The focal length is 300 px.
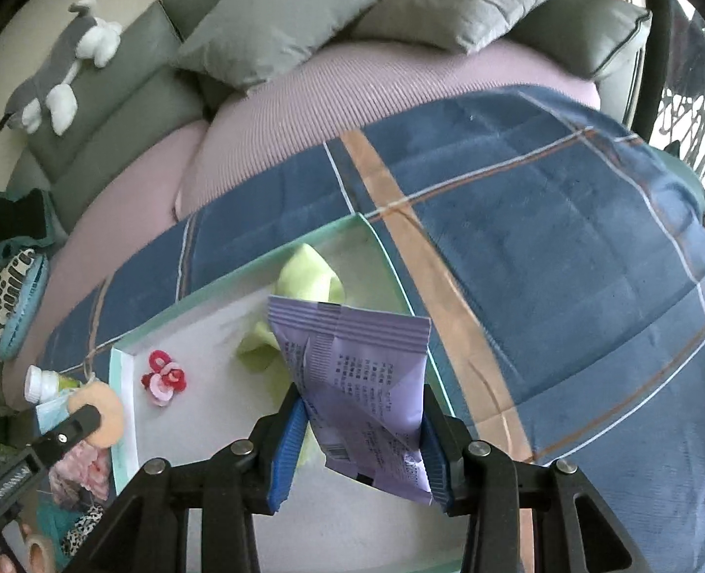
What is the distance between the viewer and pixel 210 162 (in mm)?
431

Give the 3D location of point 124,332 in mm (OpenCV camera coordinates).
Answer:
(-275, 49, 287)

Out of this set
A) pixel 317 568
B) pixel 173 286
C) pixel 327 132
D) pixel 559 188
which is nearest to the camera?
pixel 317 568

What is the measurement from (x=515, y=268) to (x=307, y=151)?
0.27 m

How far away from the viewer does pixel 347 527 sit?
0.452ft

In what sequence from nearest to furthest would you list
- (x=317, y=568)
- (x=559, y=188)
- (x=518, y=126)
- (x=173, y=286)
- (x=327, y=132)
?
(x=317, y=568)
(x=559, y=188)
(x=518, y=126)
(x=173, y=286)
(x=327, y=132)

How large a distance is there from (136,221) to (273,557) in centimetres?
57.1

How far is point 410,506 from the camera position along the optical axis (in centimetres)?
13.5

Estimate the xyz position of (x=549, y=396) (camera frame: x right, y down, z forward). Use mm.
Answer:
(112, 60, 136)

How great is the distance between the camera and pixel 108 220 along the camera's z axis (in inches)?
20.49

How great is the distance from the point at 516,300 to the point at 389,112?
29.7cm

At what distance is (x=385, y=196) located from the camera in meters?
0.25

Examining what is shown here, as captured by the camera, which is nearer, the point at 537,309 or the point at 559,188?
the point at 537,309

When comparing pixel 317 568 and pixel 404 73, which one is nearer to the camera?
pixel 317 568

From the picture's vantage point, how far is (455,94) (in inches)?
13.06

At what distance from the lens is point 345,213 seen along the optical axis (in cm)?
25.4

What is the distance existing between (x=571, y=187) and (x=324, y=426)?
0.24 meters

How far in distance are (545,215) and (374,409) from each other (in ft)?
0.62

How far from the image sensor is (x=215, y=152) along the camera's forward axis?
0.44 metres

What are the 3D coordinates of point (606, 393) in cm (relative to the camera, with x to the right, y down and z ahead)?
(14.9, 5.9, 12.2)

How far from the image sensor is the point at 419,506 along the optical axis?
5.24 inches

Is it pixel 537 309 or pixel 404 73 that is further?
pixel 404 73

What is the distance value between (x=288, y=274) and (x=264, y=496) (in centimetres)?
13.8
